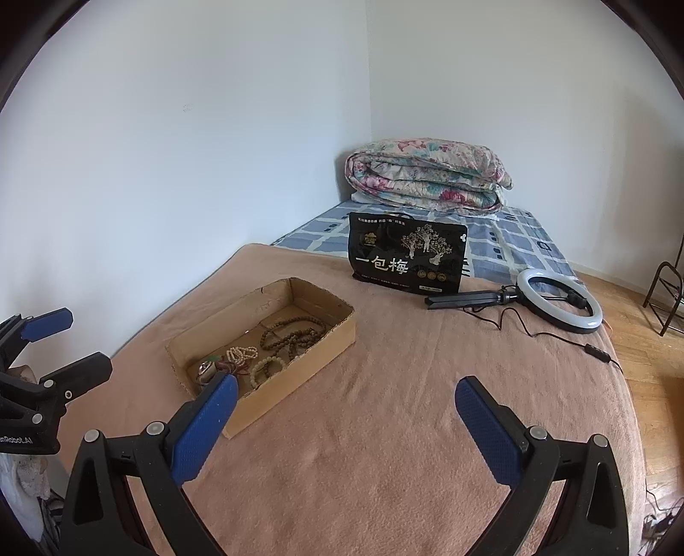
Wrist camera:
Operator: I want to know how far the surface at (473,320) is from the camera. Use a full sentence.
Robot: The photo places the surface at (473,320) at a depth of 0.444 meters.
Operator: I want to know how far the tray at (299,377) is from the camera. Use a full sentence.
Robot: The photo places the tray at (299,377) at a depth of 0.330 meters.
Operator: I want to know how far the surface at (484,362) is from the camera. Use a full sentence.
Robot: The photo places the surface at (484,362) at a depth of 0.359 meters.
